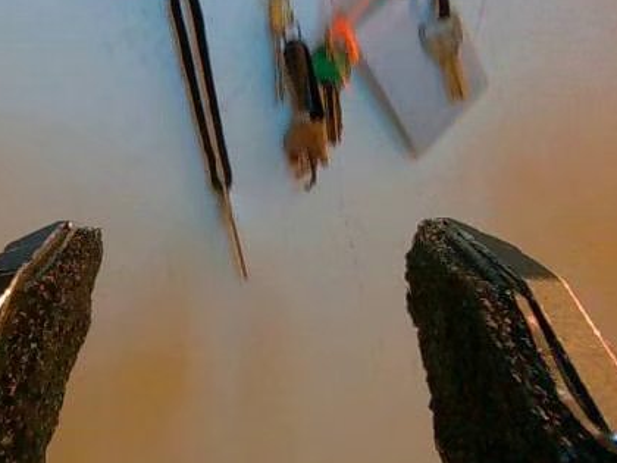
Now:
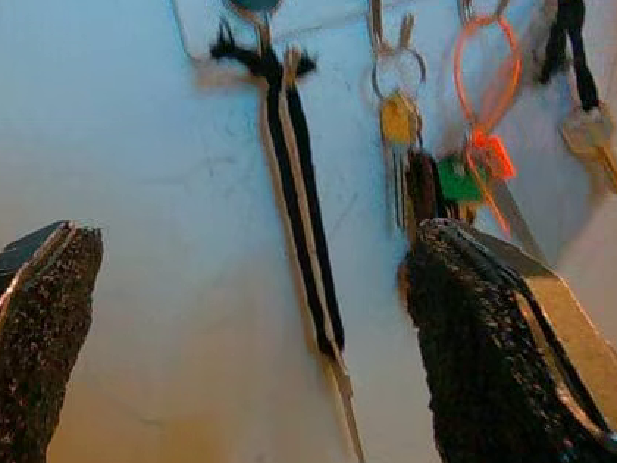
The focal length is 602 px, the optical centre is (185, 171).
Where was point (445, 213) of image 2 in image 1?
[318, 92]
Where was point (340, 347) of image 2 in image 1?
[227, 187]
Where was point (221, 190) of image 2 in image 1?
[136, 57]
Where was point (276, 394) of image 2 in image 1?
[180, 219]
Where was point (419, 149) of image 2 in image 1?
[292, 36]
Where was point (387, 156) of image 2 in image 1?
[273, 41]
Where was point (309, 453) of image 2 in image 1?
[206, 268]
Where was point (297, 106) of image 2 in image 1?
out of view
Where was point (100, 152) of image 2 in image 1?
[44, 20]
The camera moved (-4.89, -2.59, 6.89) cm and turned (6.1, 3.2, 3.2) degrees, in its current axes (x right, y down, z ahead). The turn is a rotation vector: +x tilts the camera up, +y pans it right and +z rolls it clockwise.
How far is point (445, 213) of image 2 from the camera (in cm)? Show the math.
In image 1: (318, 92)
Lens distortion: small
With the camera's turn undone = (318, 92) rotated by (-6.1, -3.2, -3.2) degrees = (279, 151)
Shift in x = 279 - 445 = -166 px
Pixels from centre = 279 - 185 = 94 px
Depth = (focal length * move right - pixels from centre * move ahead) / shift = (602 * (-4.89) - 94 * 6.89) / (-166) = (-2943.78 - 647.66) / (-166) = -3591.44 / (-166) = 21.6 cm
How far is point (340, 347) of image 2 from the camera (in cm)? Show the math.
In image 1: (227, 187)
Lens distortion: small
With the camera's turn undone = (227, 187) rotated by (-6.1, -3.2, -3.2) degrees = (196, 250)
Shift in x = 196 - 340 = -144 px
Pixels from centre = 196 - 185 = 11 px
Depth = (focal length * move right - pixels from centre * move ahead) / shift = (602 * (-4.89) - 11 * 6.89) / (-144) = (-2943.78 - 75.79) / (-144) = -3019.57 / (-144) = 21.0 cm
